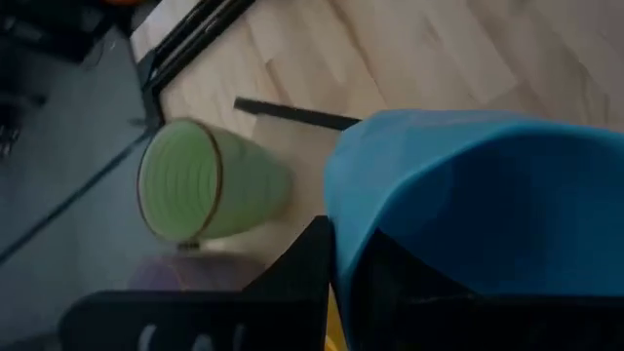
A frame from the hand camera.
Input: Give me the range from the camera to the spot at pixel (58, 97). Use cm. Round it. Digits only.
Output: 294
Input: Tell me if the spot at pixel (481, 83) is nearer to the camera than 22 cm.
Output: no
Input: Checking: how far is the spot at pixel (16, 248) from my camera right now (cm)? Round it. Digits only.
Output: 307
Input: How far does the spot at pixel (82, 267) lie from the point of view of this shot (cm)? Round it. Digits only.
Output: 247
